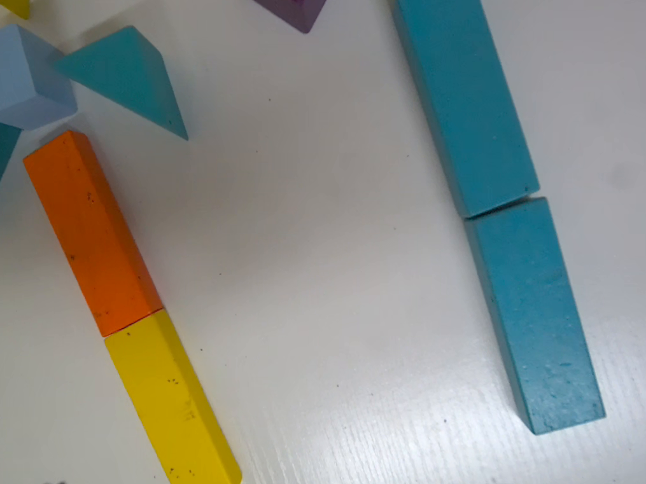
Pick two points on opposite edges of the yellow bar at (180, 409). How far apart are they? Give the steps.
True size ≈ 3.3 cm
Edge pixels: (144, 427), (205, 398)
Apparent size = sqrt((205 - 144)^2 + (427 - 398)^2) = 68 px
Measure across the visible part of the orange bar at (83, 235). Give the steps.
True size ≈ 3.2 cm
Edge pixels: (61, 245), (123, 218)
Apparent size = sqrt((123 - 61)^2 + (245 - 218)^2) = 68 px
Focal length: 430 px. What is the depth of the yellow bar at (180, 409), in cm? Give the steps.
Distance = focal length * true size / apparent size = 430 * 3.3 / 68 = 20.9 cm
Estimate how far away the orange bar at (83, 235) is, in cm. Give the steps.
Distance = focal length * true size / apparent size = 430 * 3.2 / 68 = 20.2 cm
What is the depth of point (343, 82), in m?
0.191
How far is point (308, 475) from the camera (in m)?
0.212
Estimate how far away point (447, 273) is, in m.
0.192
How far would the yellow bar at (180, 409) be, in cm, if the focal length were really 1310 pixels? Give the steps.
Distance = focal length * true size / apparent size = 1310 * 3.3 / 68 = 63.6 cm
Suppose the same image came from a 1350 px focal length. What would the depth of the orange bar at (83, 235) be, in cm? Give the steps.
Distance = focal length * true size / apparent size = 1350 * 3.2 / 68 = 63.5 cm
